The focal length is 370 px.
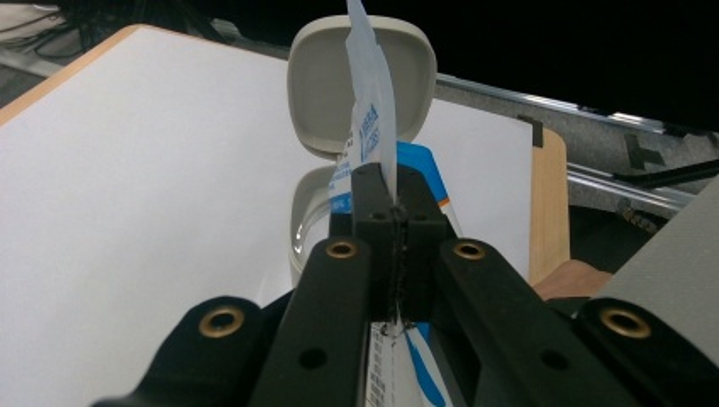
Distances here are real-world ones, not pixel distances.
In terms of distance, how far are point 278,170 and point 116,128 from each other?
174 millimetres

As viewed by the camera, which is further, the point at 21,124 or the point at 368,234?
the point at 21,124

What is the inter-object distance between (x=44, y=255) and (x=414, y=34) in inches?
12.21

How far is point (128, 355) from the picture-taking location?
24.1 centimetres

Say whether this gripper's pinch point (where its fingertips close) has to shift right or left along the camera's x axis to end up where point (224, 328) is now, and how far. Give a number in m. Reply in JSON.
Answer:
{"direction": "left", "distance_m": 0.032}

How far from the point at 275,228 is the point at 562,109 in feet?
4.690

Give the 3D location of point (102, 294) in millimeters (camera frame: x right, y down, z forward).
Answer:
(-186, 66, 264)

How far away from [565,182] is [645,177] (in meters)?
1.107

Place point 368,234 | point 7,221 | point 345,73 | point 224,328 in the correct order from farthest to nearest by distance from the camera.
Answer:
point 7,221 > point 345,73 > point 368,234 > point 224,328

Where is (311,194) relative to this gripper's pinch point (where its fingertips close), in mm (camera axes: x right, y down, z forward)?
(-38, -7, 99)

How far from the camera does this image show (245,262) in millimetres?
288

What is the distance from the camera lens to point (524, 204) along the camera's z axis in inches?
13.78

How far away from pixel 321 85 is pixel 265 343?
15.4 cm

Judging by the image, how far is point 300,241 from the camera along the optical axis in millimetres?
196

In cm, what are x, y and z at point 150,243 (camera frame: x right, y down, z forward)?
(-16.6, 3.2, 29.1)

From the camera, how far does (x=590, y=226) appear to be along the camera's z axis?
14.81 inches

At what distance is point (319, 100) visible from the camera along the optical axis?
19.6 centimetres

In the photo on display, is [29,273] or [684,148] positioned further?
[684,148]

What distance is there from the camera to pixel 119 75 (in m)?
0.416

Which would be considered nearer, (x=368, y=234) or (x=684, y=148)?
(x=368, y=234)

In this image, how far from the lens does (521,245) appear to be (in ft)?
1.055

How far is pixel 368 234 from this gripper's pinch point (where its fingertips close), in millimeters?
27

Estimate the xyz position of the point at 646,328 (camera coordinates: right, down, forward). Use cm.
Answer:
(4.7, 2.0, 6.0)

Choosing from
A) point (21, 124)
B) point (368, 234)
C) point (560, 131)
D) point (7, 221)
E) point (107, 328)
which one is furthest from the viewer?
point (560, 131)

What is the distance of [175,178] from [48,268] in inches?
4.47

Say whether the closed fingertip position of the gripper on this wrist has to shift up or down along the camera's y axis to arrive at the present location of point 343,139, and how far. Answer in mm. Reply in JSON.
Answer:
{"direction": "up", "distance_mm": 40}

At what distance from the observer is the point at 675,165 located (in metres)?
1.306
